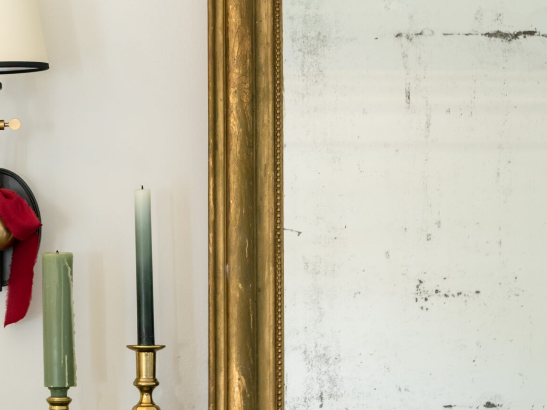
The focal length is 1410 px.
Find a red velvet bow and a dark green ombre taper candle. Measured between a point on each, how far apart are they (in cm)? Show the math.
Red velvet bow: pixel (22, 254), depth ≈ 161.6 cm
Dark green ombre taper candle: pixel (144, 268), depth ≈ 149.0 cm
Gap in the image plane ≈ 14.1 cm
Depth gap = 161.6 - 149.0 = 12.6 cm
Total distance = √(gap in the image plane² + depth gap²) = √(14.1² + 12.6²) = 18.9 cm
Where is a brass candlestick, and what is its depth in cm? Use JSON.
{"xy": [145, 407], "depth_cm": 149.0}
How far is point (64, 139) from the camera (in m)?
1.651
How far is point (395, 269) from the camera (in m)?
1.571
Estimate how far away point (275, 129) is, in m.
1.582
